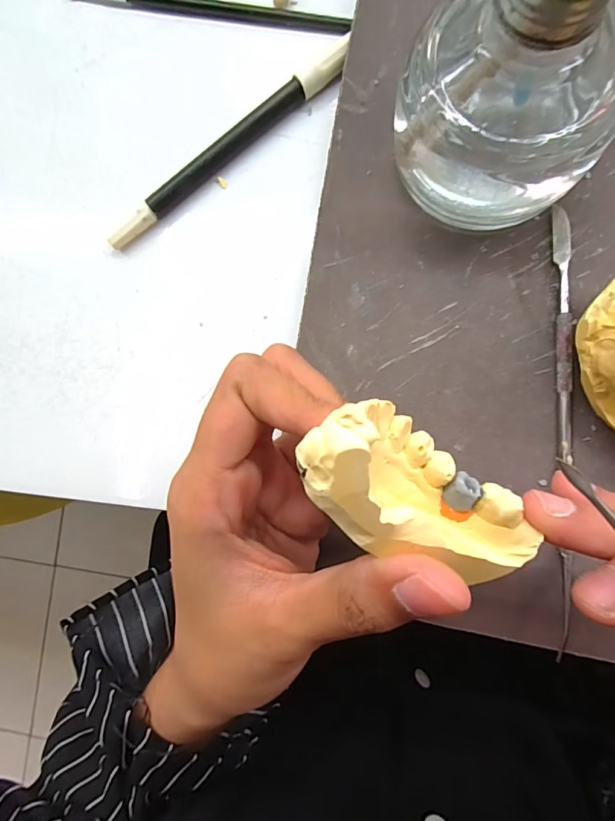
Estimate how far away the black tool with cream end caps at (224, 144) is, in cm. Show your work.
Edges: (109, 245), (347, 50)
True span ≈ 13.6 cm
Span in pixels = √((347 − 109)² + (245 − 50)²) = 308 px
Focal length ≈ 410 px
Distance from the camera = focal length × true span ÷ span in pixels = 410 × 13.6 ÷ 308 = 18.1 cm
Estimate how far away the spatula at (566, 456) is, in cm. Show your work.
Edges: (560, 205), (566, 647)
True span ≈ 17.3 cm
Span in pixels = √((566 − 560)² + (647 − 205)²) = 442 px
Distance from the camera = focal length × true span ÷ span in pixels = 410 × 17.3 ÷ 442 = 16.0 cm
